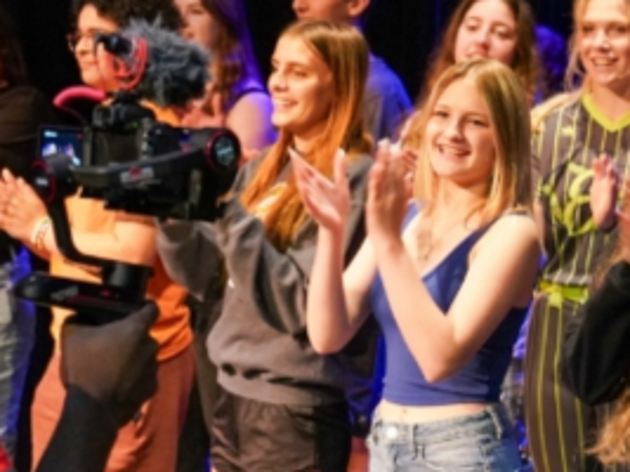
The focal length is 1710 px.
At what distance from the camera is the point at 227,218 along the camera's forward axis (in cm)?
307

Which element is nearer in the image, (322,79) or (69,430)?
(69,430)

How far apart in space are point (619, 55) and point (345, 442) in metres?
1.04

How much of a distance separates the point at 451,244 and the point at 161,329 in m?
0.91

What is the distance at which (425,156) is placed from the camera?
3.03 metres

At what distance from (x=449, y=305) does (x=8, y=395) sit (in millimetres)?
1643

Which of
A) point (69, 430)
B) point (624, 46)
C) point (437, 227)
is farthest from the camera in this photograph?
point (624, 46)

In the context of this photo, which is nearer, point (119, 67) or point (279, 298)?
point (119, 67)

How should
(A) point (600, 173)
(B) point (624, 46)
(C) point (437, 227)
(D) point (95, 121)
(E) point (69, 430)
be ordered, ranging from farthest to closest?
1. (B) point (624, 46)
2. (C) point (437, 227)
3. (A) point (600, 173)
4. (D) point (95, 121)
5. (E) point (69, 430)

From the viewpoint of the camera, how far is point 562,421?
10.9 ft

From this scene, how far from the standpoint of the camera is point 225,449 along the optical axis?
129 inches

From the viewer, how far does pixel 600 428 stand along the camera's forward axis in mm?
2718

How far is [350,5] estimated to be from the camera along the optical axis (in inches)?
173

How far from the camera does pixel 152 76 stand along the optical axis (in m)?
2.22

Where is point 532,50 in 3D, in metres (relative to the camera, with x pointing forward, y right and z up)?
(4.10, 0.52, 0.45)

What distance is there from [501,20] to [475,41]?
79 mm

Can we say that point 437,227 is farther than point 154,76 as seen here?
Yes

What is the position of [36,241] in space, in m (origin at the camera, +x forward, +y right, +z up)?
(3.08, -0.50, -0.01)

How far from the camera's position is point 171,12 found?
4.05 m

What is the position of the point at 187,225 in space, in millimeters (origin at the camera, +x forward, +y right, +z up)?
(3104, -230, 19)

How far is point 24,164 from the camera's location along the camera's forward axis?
13.5 feet

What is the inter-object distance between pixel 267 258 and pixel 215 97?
3.57 feet

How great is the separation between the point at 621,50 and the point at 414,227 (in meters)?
0.87
